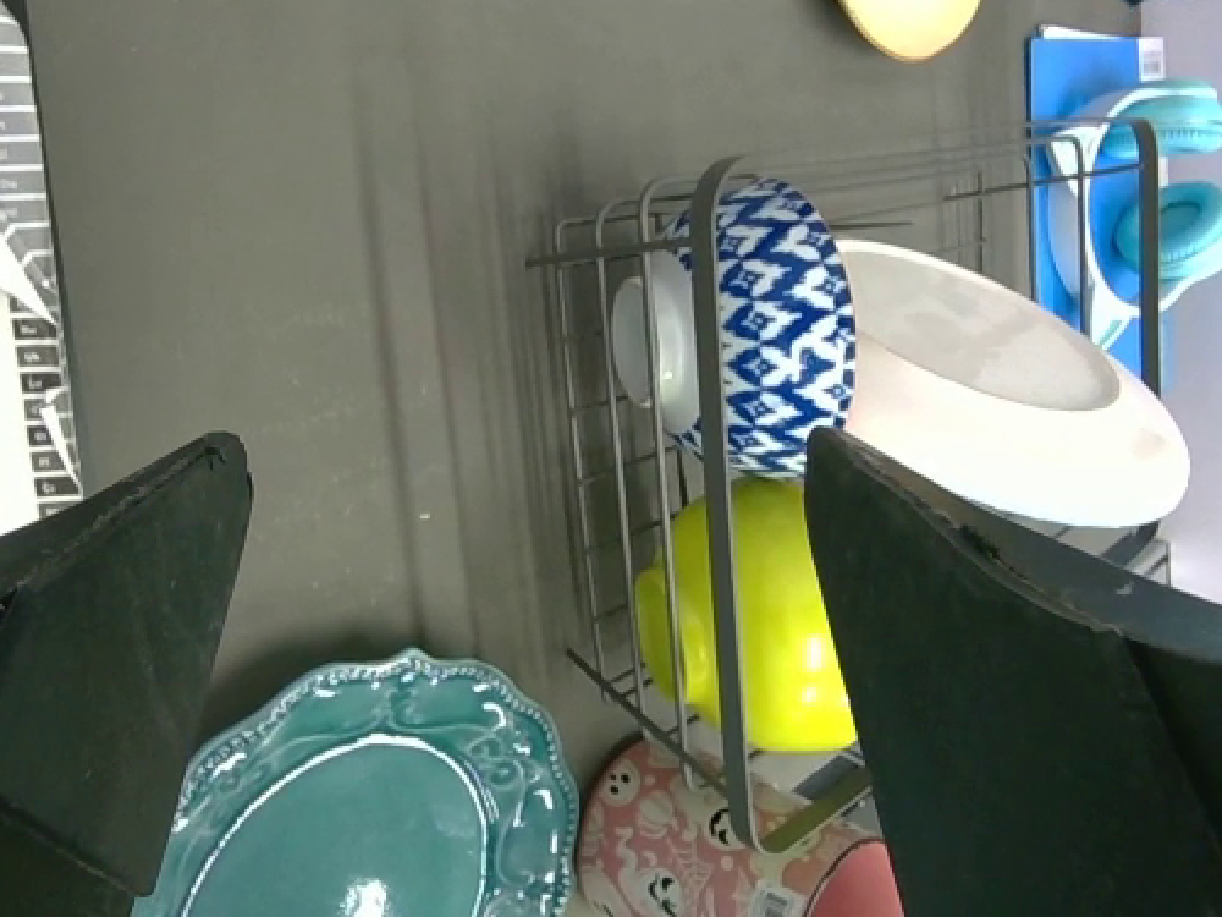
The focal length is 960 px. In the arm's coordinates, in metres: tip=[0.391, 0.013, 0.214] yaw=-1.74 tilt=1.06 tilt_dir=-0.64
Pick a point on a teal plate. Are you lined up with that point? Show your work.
Teal plate: pixel (397, 788)
Where the gripper would land if it went straight down: (145, 404)
Error right in the picture ≈ 0.093 m
Error up in the picture ≈ -0.149 m
Picture right, in the arm's axes = (cos(yaw), sin(yaw)) = (cos(-1.74), sin(-1.74)) = (-0.168, -0.986)
Picture up, in the arm's axes = (-sin(yaw), cos(yaw)) = (0.986, -0.168)
Move = error right * picture right + error up * picture up = 0.093 * (-0.168, -0.986) + (-0.149) * (0.986, -0.168) = (-0.163, -0.067) m
Goal = tip + move = (0.391, 0.013) + (-0.163, -0.067) = (0.228, -0.054) m
Distance to move = sqrt((-0.163)^2 + (-0.067)^2) = 0.176 m
Lined up (within 0.02 m)? 0.176 >= 0.02, so no
